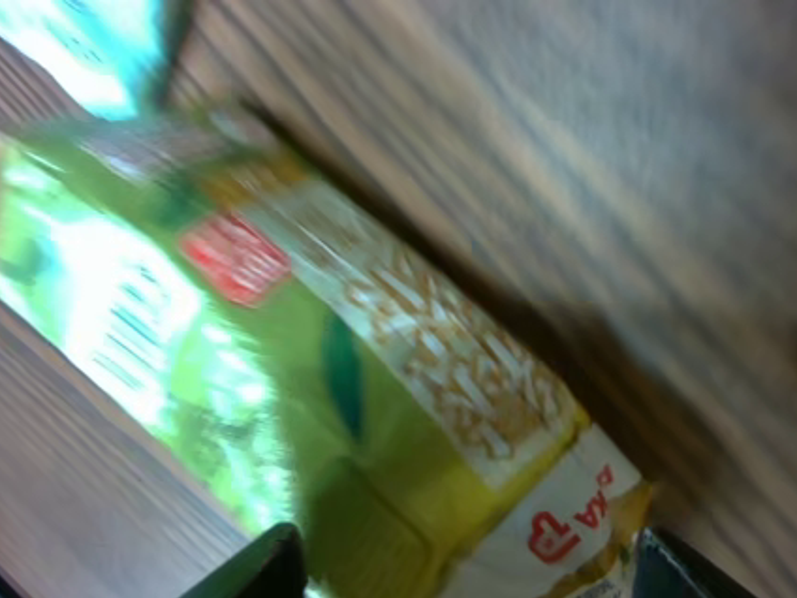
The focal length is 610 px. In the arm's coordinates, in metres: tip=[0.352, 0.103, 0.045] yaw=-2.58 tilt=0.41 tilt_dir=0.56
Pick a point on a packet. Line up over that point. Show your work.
Packet: pixel (369, 422)
Spot straight below the gripper: (481, 531)
Error right in the picture: about -0.021 m
Error up in the picture: about 0.016 m
Picture right, in the arm's axes = (cos(yaw), sin(yaw)) = (cos(-2.58), sin(-2.58)) = (-0.846, -0.533)
Picture up, in the arm's axes = (-sin(yaw), cos(yaw)) = (0.533, -0.846)
Move = error right * picture right + error up * picture up = -0.021 * (-0.846, -0.533) + 0.016 * (0.533, -0.846) = (0.026, -0.002) m
New position = tip + move = (0.352, 0.103) + (0.026, -0.002) = (0.378, 0.101) m
Distance to move = sqrt(0.026^2 + (-0.002)^2) = 0.026 m
Lined up before moving (within 0.02 m)? 0.026 >= 0.02, so no
